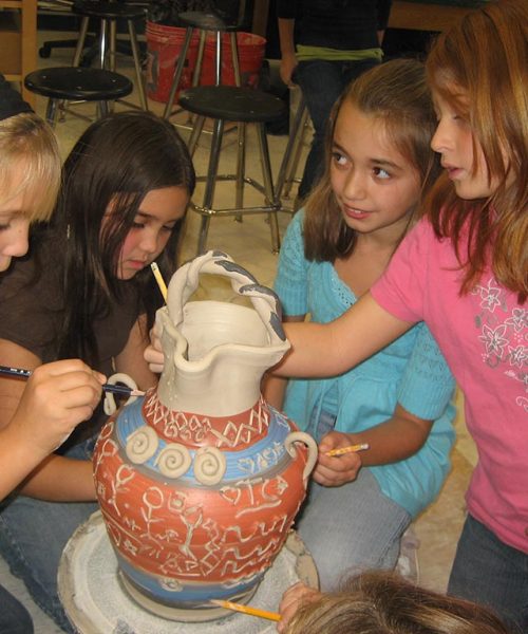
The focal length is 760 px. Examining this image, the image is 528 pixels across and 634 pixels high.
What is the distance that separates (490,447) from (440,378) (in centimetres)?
16

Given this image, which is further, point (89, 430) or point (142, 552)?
point (89, 430)

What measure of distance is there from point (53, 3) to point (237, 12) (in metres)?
1.20

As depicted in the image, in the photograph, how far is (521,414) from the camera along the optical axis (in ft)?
3.66

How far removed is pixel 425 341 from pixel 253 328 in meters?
0.49

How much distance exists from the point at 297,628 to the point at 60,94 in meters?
2.19

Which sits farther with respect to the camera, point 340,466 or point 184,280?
point 340,466

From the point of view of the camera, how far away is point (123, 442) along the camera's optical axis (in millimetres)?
866

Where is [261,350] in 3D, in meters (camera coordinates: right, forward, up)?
(0.00, 0.80, -0.04)

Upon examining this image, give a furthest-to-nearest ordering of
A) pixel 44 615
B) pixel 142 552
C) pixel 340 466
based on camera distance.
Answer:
pixel 44 615 → pixel 340 466 → pixel 142 552

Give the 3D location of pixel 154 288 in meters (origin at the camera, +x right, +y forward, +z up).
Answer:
(-0.20, 1.41, 0.05)

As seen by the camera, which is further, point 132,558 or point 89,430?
point 89,430

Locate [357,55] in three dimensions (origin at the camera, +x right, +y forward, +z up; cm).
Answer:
(36, 289, 100)

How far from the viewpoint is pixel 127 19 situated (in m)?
3.63

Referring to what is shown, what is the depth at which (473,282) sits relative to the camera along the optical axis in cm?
111

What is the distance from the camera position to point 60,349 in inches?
48.7

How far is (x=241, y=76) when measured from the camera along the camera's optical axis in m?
4.06

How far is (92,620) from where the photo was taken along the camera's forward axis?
3.01 feet

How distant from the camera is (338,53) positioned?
2.86 m

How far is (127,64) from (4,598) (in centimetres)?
459

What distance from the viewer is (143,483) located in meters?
0.83

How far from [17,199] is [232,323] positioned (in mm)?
362

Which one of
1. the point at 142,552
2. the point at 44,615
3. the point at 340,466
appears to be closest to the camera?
the point at 142,552
